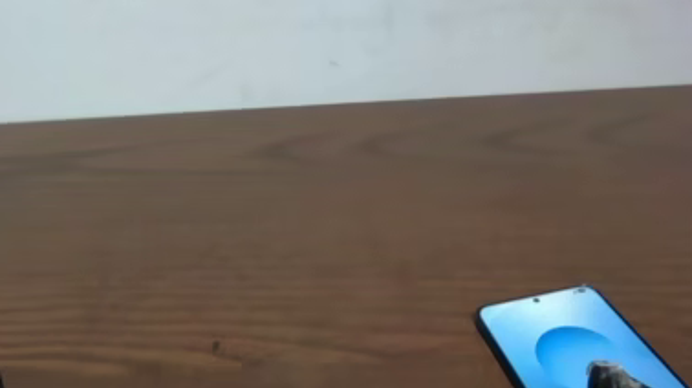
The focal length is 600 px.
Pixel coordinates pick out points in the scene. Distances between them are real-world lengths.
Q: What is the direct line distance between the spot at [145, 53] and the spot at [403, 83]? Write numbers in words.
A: Twenty-six centimetres
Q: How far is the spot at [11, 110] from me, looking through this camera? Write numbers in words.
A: Sixty centimetres
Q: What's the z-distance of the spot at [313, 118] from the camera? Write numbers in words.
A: Fifty-eight centimetres
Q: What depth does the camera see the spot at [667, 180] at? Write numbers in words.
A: Forty-seven centimetres
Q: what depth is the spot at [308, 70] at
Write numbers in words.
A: Sixty centimetres
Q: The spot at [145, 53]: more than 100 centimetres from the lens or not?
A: No
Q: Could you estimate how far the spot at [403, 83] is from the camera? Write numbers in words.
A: Sixty-two centimetres
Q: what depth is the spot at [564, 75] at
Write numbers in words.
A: Sixty-three centimetres
